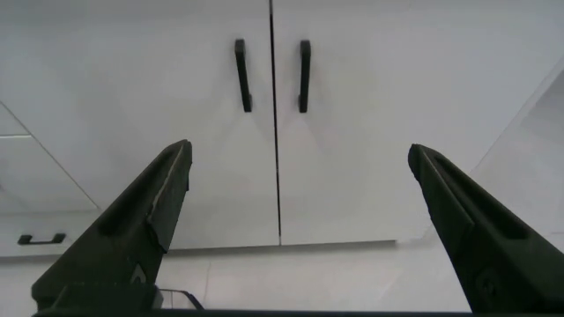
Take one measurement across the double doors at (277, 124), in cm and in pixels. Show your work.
Physical size ≈ 73.2 cm
Endpoints: (24, 124), (507, 124)
Size in the image = 507 − 24 = 483 px
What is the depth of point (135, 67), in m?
0.365
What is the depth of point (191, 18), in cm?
32.2
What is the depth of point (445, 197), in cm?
9.9
